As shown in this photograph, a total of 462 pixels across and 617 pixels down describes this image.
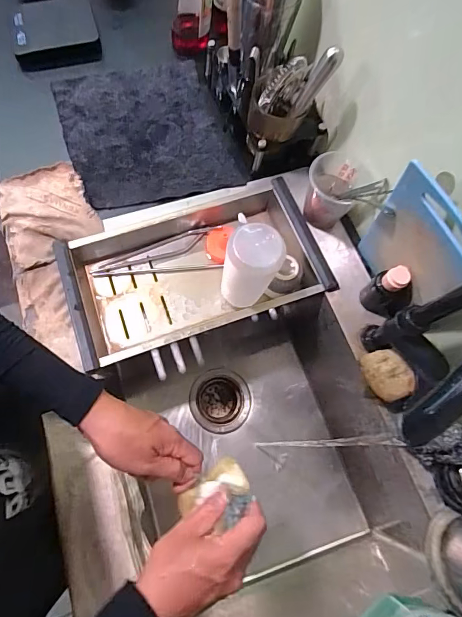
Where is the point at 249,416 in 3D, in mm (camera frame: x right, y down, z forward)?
(29, 189, 753)

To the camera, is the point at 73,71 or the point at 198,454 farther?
the point at 73,71

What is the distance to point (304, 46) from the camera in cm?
61.8

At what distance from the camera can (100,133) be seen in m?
0.65

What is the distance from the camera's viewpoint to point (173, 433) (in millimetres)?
438

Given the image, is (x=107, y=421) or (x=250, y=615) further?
(x=250, y=615)

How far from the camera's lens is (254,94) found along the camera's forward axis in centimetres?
57.7

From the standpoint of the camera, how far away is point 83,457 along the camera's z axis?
1.669ft

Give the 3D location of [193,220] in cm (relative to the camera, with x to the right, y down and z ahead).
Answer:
(-6.4, -14.6, 64.7)

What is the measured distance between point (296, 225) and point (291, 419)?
0.35 m

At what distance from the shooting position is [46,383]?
1.264ft

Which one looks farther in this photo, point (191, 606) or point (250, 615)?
point (250, 615)

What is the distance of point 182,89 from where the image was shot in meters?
0.71

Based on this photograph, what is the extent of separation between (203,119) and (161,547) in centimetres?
62.4

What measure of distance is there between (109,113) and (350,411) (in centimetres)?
63.4

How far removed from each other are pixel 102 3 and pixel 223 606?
3.542 feet

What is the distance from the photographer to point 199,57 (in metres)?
0.73

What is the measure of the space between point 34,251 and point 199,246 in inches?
10.12

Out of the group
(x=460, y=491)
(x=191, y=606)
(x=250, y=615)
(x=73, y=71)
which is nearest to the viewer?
(x=191, y=606)

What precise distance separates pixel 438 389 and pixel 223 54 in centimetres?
61.1

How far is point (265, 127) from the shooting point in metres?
0.62

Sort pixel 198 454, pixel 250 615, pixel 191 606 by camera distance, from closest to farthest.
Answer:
1. pixel 191 606
2. pixel 198 454
3. pixel 250 615

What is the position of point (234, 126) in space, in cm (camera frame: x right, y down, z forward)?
(0.5, -31.7, 67.6)
